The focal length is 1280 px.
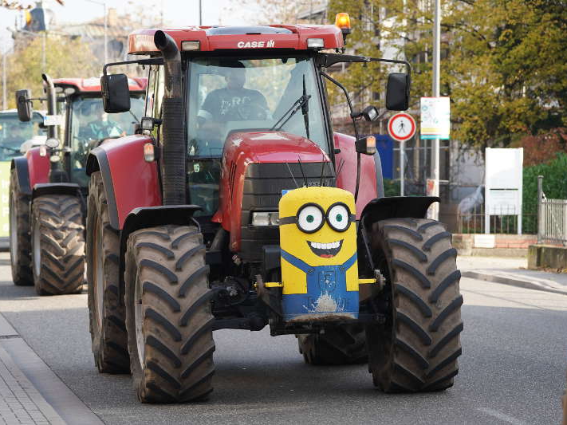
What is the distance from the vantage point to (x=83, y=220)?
683 inches

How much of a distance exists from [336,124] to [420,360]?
36.6 metres

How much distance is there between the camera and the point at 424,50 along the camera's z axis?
3692 cm

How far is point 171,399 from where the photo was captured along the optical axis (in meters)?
8.60

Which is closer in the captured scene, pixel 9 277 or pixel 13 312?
pixel 13 312

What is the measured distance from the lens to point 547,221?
23.4 meters

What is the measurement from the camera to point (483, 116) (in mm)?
35375

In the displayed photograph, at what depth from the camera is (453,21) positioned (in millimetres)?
36117

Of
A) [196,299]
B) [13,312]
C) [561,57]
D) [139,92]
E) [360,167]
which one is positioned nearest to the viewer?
[196,299]

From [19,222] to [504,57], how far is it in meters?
20.3

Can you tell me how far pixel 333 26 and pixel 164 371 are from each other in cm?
327

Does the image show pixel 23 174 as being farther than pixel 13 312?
Yes

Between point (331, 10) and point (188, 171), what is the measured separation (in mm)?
31227

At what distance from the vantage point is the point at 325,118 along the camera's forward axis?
984 centimetres

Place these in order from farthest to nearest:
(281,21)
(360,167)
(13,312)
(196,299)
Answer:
(281,21) → (13,312) → (360,167) → (196,299)

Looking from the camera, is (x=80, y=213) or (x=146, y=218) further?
(x=80, y=213)

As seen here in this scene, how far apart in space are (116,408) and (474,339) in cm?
495

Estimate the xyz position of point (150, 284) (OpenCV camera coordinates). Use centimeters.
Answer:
(-88, 47, 838)

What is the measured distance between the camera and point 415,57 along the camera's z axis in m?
40.8

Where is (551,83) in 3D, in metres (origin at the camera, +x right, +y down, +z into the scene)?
(7.68, -3.70, 36.62)

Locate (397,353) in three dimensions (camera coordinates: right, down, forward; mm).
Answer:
(775, 960, 8681)

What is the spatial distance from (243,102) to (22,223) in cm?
957

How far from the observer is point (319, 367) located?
10691mm
